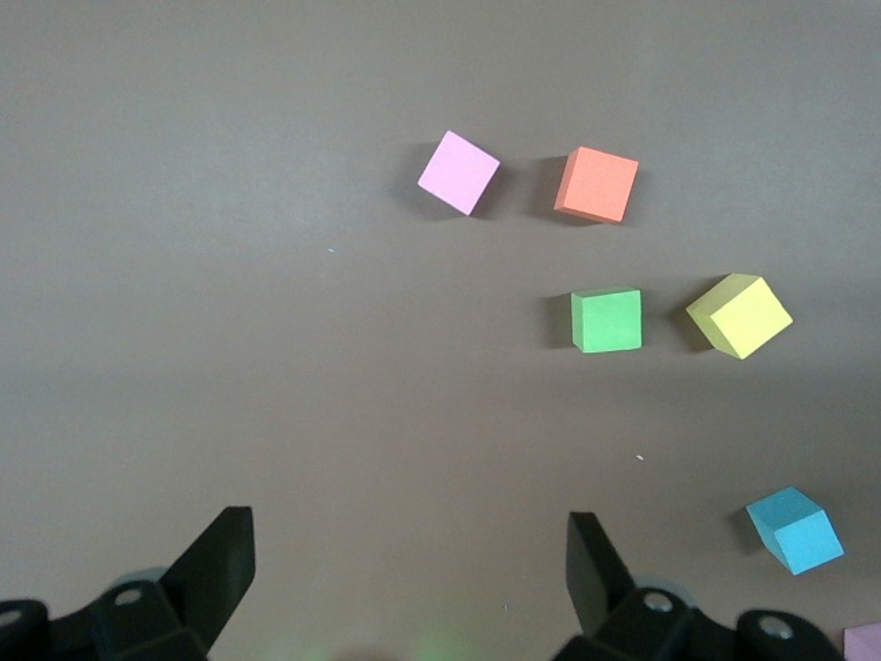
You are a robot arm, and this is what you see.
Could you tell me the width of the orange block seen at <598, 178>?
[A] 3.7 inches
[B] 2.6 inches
B

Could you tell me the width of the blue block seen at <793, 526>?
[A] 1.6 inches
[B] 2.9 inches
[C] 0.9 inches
B

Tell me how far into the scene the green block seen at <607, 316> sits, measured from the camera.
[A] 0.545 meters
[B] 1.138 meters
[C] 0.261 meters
A

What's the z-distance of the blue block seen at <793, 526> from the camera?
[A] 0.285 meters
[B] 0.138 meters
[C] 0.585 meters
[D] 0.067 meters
C

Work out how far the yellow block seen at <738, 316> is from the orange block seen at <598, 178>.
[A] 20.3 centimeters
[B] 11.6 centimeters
A

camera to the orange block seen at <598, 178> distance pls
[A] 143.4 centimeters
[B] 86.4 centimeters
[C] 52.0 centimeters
C

